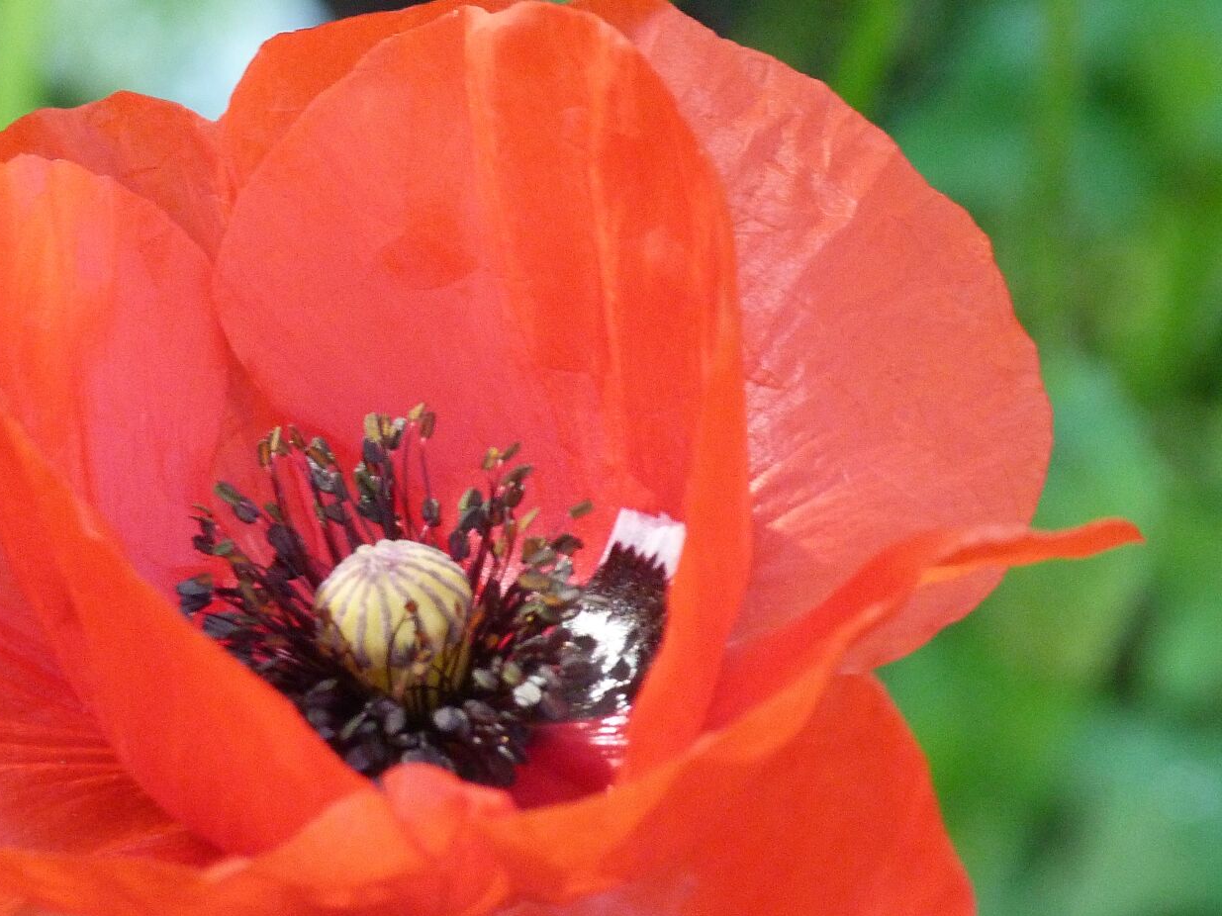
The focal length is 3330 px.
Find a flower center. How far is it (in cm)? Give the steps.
Pixel: (424, 601)
Edge pixels: (197, 545), (652, 654)
Apparent size = √((652 − 197)² + (654 − 545)²) = 468 px
Real size ≈ 2.7 cm
Distance = focal length × real size ÷ apparent size = 3330 × 2.7 ÷ 468 = 19.2 cm
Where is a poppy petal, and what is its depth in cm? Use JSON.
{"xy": [78, 553], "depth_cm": 15.5}
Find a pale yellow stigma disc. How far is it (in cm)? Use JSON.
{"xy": [396, 616], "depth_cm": 18.6}
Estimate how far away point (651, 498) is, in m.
0.190
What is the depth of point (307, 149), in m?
0.186
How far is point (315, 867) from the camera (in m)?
0.149
